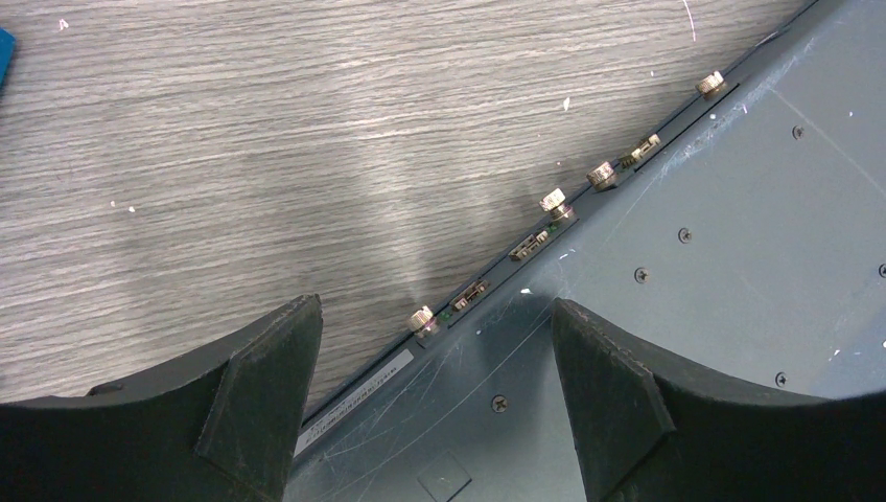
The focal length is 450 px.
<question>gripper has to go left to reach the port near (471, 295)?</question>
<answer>No.</answer>
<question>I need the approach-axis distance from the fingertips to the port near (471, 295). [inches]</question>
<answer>0.5 in.</answer>
